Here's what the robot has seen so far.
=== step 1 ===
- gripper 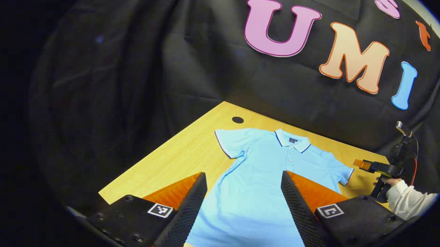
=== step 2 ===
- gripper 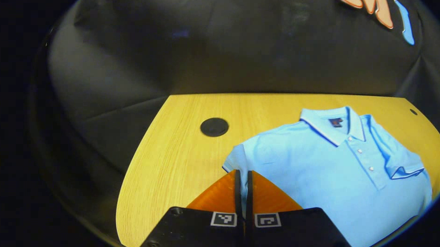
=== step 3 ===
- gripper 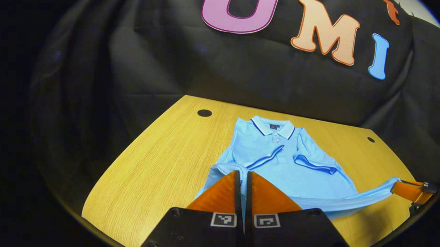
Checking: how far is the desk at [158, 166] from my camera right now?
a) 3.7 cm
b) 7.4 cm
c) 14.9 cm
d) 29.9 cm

d) 29.9 cm

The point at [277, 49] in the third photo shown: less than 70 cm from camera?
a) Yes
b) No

a) Yes

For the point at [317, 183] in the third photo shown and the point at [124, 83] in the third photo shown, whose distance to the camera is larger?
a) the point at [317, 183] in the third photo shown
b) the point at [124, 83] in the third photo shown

b) the point at [124, 83] in the third photo shown

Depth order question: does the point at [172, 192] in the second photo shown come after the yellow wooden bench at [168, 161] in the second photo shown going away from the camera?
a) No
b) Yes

a) No

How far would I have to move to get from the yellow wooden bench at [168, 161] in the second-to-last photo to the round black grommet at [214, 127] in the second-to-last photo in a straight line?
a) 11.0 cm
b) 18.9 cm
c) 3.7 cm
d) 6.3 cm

a) 11.0 cm

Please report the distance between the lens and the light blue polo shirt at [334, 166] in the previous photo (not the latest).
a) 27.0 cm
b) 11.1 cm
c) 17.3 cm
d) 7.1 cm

c) 17.3 cm

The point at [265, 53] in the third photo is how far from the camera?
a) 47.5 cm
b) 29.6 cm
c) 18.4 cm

a) 47.5 cm

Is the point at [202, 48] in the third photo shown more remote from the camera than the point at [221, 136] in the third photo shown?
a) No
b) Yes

b) Yes

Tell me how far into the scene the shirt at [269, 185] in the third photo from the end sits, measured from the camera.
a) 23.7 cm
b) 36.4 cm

b) 36.4 cm

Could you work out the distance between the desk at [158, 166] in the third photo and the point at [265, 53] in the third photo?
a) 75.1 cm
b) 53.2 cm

b) 53.2 cm

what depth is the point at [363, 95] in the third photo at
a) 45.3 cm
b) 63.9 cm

a) 45.3 cm

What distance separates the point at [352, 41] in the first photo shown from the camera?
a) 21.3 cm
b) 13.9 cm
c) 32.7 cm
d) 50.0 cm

c) 32.7 cm

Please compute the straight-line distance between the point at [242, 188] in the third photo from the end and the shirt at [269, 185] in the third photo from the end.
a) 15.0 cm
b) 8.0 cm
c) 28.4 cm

b) 8.0 cm

